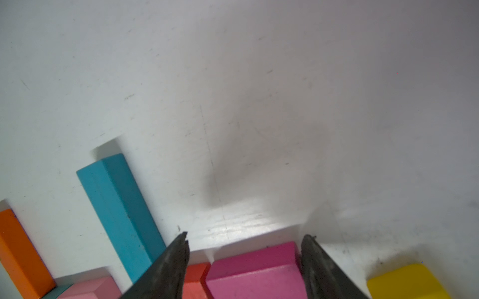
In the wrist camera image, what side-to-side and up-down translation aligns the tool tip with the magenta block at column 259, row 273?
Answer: Right: 1.1 cm and down: 1.3 cm.
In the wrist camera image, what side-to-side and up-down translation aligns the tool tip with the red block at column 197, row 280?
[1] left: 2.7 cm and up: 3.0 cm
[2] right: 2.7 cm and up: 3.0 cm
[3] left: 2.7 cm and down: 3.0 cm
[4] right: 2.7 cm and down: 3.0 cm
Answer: [3]
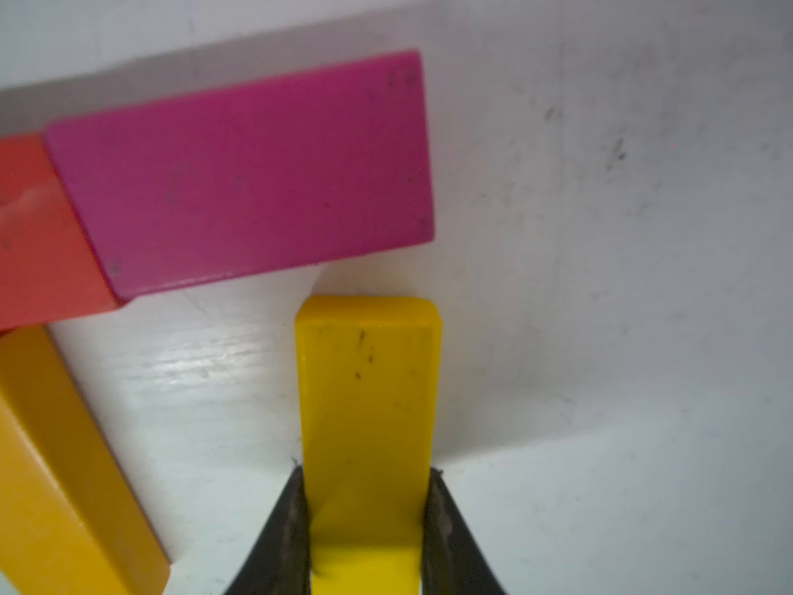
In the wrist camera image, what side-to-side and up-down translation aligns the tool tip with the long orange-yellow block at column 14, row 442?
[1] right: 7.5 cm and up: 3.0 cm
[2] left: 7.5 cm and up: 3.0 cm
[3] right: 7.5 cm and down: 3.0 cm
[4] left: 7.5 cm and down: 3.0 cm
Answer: [2]
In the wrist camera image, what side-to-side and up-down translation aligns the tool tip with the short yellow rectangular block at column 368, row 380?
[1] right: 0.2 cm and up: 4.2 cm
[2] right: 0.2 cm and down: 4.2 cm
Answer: [1]
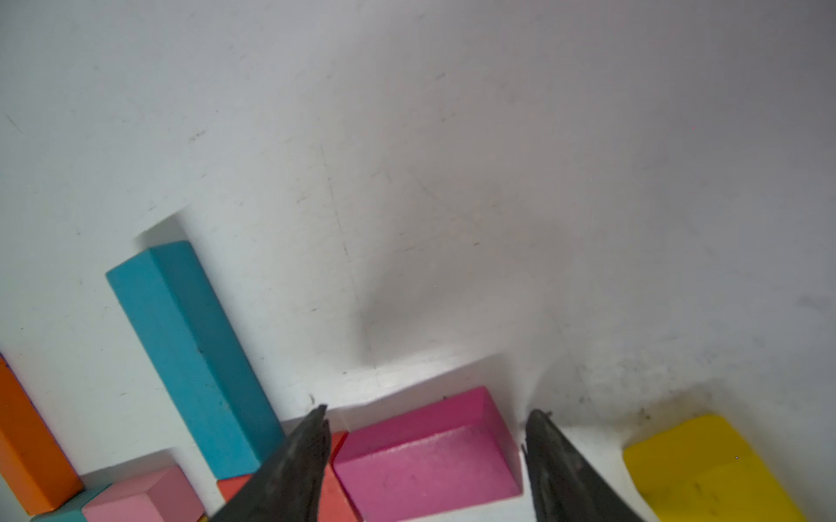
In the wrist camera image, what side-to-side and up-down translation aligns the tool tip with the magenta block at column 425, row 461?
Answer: Right: 0.2 cm and down: 0.8 cm.
